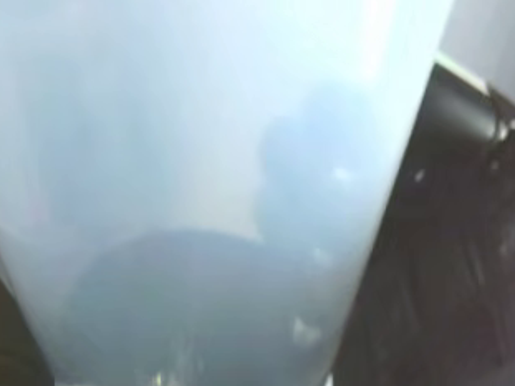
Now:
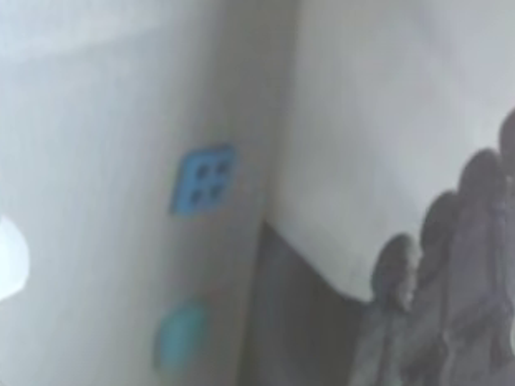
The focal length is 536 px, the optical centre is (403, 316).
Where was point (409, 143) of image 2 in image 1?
out of view
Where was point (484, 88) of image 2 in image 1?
out of view
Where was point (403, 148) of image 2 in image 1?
out of view
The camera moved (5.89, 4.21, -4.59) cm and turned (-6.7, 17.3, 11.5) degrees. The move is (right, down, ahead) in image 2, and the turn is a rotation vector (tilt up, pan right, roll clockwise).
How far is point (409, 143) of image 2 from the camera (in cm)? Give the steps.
Match in image 1: out of view, so can't triangulate
Depth by eye ≈ 37.8 cm
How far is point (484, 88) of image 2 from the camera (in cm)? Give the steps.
Match in image 1: out of view, so can't triangulate
Depth by eye ≈ 34.3 cm
